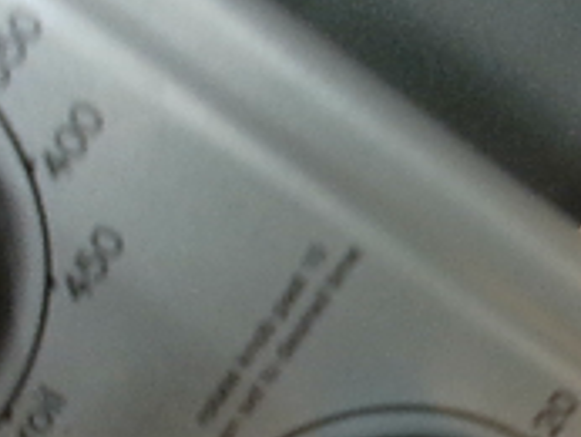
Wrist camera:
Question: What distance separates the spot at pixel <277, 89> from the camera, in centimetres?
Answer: Roughly 8.4 centimetres

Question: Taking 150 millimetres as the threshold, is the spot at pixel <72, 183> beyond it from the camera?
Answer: No

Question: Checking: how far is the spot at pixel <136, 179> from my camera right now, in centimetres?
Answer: Roughly 8.4 centimetres

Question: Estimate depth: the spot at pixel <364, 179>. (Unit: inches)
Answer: Roughly 3.3 inches

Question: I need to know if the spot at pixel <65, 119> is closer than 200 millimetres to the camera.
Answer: Yes

